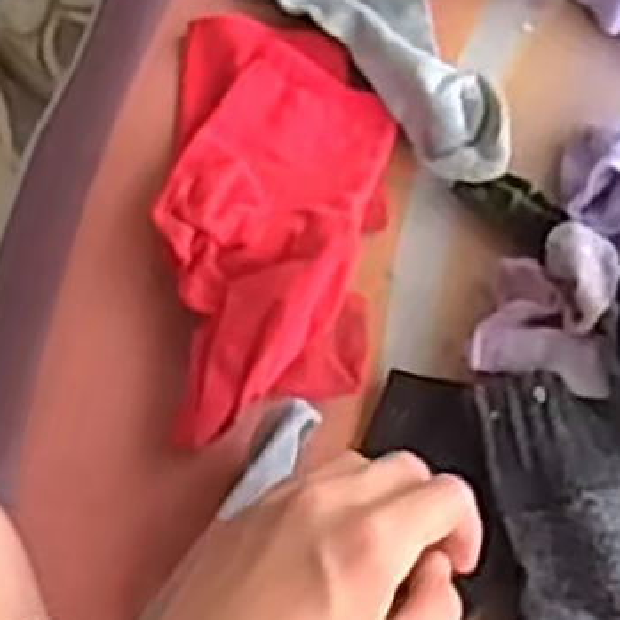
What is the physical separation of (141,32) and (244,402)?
0.21 m

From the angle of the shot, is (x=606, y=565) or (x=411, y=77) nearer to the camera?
(x=606, y=565)

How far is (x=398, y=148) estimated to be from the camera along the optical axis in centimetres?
62.4

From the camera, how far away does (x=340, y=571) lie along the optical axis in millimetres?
410

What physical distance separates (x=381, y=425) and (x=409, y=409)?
0.53 inches

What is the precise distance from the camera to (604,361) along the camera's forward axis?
561 millimetres

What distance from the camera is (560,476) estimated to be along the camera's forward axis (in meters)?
0.53

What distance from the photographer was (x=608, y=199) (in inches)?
23.75

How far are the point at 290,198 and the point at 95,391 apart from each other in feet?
0.37

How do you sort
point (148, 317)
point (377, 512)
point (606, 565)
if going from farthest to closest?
point (148, 317)
point (606, 565)
point (377, 512)

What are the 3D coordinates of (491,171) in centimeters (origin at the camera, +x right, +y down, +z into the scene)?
(7.8, -6.0, 60.2)

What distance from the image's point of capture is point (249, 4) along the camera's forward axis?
651mm

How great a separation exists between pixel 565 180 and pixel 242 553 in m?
0.27

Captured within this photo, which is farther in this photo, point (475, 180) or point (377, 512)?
point (475, 180)

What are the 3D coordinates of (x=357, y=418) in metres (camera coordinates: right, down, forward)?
(0.020, 0.044, 0.576)

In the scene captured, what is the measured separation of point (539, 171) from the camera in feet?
2.06

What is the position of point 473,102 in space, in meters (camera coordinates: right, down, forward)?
(0.072, -0.091, 0.613)

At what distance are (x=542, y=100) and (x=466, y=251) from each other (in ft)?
0.30

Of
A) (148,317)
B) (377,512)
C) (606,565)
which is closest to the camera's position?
(377,512)

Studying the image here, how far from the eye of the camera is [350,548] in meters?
0.41

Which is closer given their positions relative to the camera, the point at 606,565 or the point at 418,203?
the point at 606,565

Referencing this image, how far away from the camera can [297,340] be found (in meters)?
0.55
